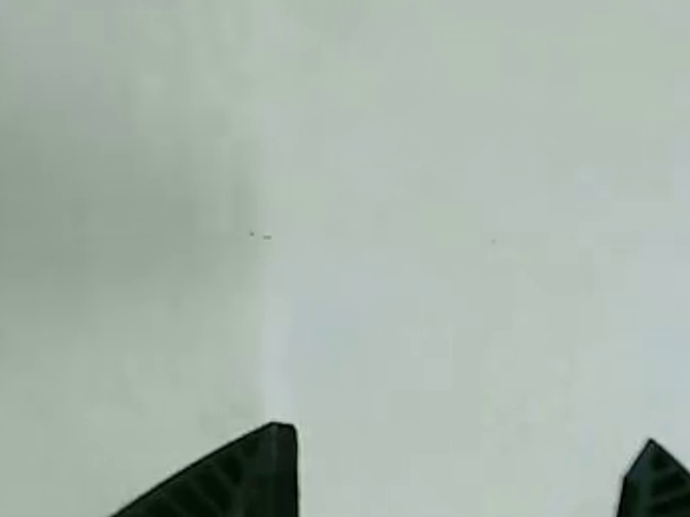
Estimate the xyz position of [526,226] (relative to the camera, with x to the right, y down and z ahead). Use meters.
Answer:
(0.042, -0.007, 0.207)

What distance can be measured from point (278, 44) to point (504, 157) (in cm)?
5.6

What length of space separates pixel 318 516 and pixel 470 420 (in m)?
0.043

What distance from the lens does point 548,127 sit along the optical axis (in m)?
0.206

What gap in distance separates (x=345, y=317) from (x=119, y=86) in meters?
0.070

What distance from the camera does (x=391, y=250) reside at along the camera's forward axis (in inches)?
8.03

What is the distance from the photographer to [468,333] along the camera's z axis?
208mm

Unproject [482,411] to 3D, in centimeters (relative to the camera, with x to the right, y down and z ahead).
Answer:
(3.3, 3.6, 21.0)

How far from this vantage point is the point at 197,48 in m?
0.195

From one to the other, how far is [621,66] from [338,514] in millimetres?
122

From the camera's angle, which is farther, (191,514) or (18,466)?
(18,466)

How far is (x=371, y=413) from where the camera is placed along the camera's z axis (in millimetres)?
207

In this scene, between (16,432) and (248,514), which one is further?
(16,432)

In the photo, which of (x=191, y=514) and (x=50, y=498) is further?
(x=50, y=498)

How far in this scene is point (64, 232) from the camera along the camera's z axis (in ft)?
0.642

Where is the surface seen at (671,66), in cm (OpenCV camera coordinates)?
(7.4, -4.3, 20.7)

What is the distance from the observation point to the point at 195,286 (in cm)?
20.0

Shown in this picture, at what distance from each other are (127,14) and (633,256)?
0.125 meters

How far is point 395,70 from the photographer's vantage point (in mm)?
200

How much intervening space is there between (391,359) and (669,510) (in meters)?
0.103

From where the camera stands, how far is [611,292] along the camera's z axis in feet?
0.692
